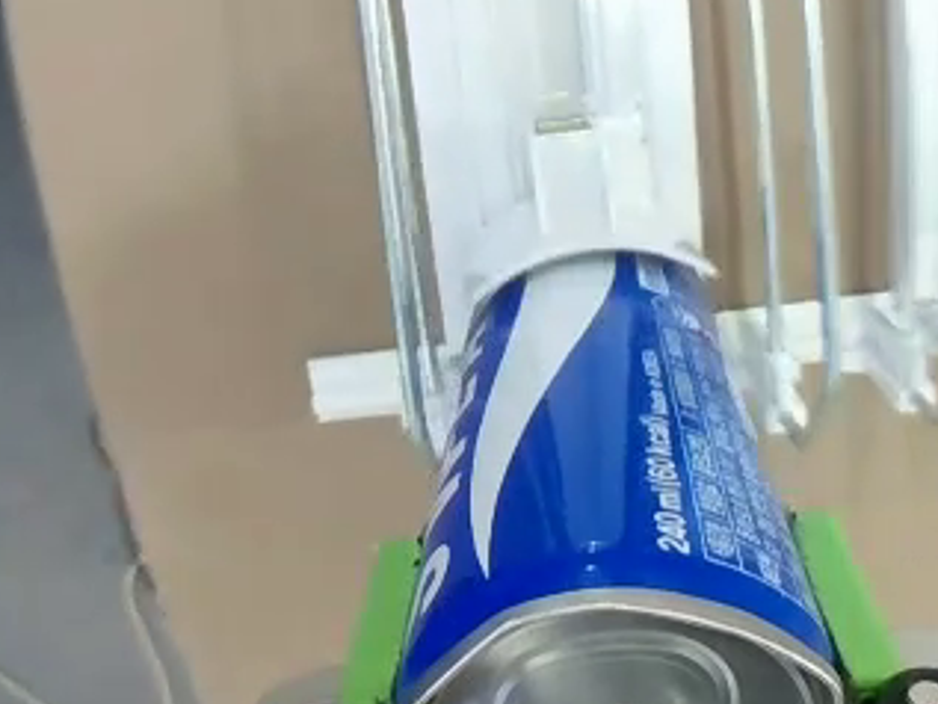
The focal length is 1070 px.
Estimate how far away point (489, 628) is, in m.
0.10
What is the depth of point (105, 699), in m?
1.36
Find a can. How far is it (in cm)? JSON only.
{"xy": [616, 678], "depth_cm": 10.4}
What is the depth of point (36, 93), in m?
0.24
